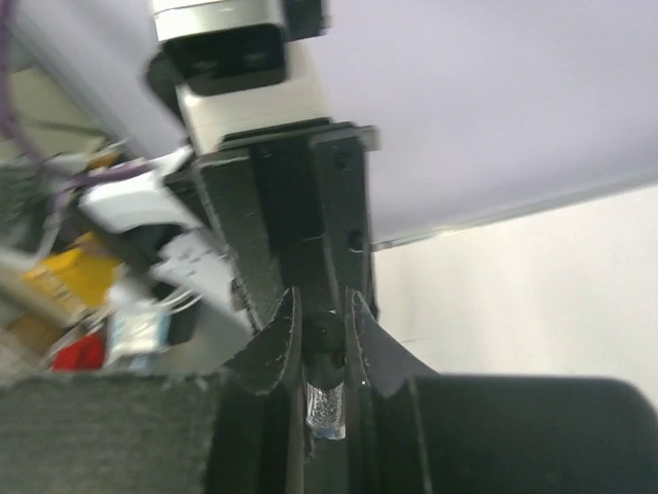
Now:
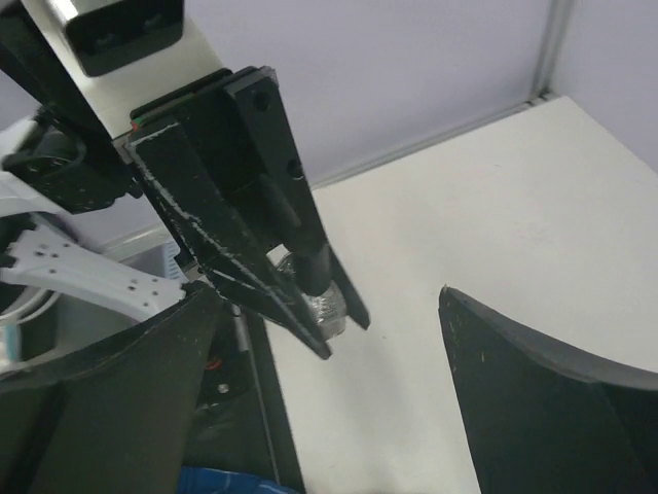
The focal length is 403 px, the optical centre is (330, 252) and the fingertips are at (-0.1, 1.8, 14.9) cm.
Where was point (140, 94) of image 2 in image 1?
[238, 121]
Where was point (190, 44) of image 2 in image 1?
[297, 88]
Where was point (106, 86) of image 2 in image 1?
[210, 107]
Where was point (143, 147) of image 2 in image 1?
[208, 171]
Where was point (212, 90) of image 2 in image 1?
[300, 135]
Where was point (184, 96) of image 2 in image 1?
[275, 134]
